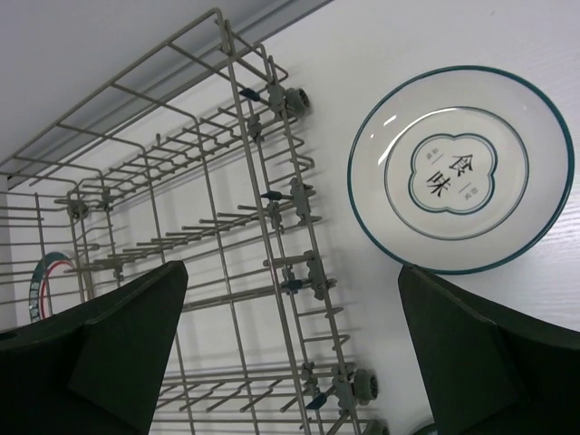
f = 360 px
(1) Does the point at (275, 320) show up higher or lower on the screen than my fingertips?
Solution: The point at (275, 320) is lower in the photo.
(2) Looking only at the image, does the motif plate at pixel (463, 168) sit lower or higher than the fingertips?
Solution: In the image, the motif plate at pixel (463, 168) appears higher than the fingertips.
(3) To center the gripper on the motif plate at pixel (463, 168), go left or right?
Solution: Right.
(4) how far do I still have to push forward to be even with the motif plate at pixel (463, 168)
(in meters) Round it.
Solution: 0.19 meters in the pointing direction.
